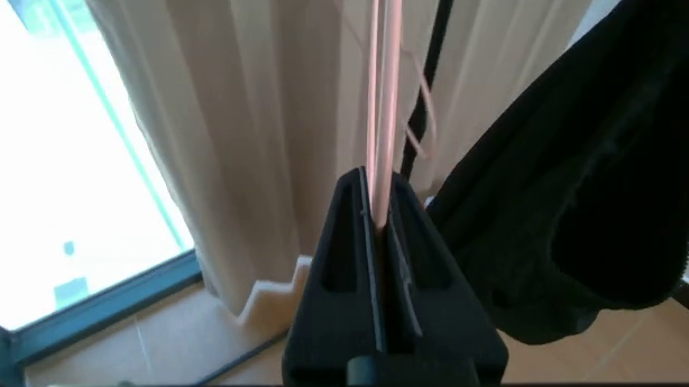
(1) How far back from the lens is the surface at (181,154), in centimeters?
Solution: 70.4 cm
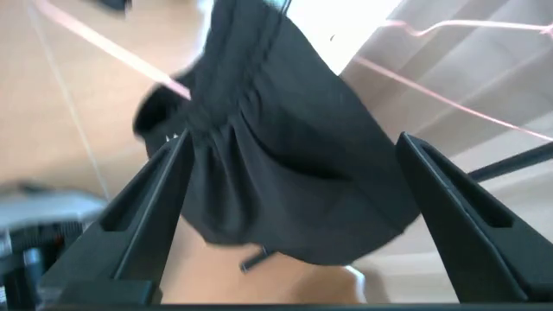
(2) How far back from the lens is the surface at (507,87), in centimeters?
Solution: 57.2 cm
